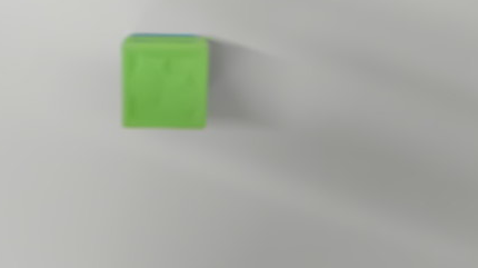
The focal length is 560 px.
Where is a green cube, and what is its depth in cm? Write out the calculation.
Pixel: (166, 68)
Opposite edges: (123, 81), (207, 81)
Span in the image = 207 − 123 = 84 px
True span ≈ 5.2 cm
Depth = focal length × true span ÷ span in the image = 560 × 5.2 ÷ 84 = 34.7 cm
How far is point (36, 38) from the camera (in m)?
0.45
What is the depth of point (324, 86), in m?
0.46
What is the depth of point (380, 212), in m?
0.48
